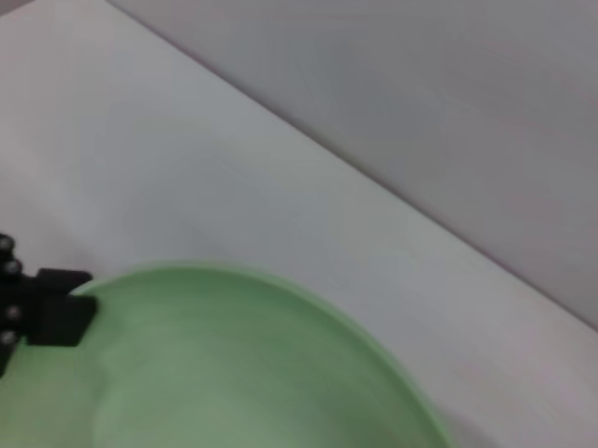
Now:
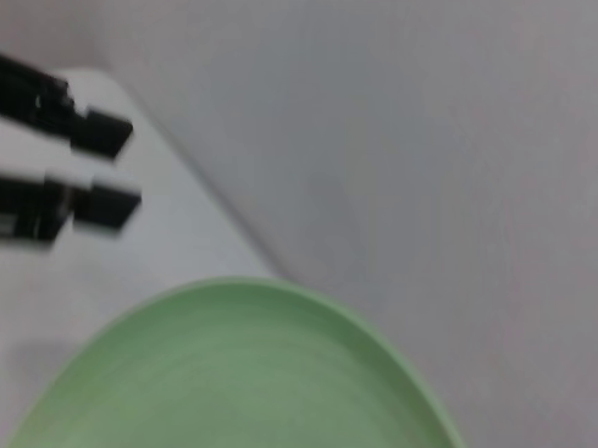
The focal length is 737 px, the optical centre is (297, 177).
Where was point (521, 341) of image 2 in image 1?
[580, 140]
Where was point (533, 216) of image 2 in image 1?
[559, 2]
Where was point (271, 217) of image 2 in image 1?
[286, 87]
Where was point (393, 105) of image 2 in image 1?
out of view
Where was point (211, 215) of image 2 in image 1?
[226, 103]
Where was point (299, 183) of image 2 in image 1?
[301, 43]
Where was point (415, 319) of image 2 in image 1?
[462, 148]
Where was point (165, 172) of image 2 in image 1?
[166, 74]
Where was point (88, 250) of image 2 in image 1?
[114, 180]
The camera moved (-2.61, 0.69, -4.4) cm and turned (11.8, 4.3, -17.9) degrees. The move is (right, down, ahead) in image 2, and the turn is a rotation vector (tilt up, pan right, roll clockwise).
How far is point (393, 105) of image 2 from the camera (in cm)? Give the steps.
In image 1: out of view, so can't triangulate
Depth by eye ≈ 47.4 cm
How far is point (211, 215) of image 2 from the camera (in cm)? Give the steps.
In image 1: (226, 103)
Lens distortion: small
Without the rotation = (226, 103) rotated by (-11.8, -4.3, 17.9) degrees = (173, 226)
Parallax in x = 173 - 211 = -38 px
Pixels from centre = 173 - 297 = -124 px
Depth = (focal length × move right - pixels from centre × move ahead) / parallax = (737 × (-2.61) - (-124) × (-4.4)) / (-38) = (-1923.57 - 545.6) / (-38) = -2469.17 / (-38) = 65.0 cm
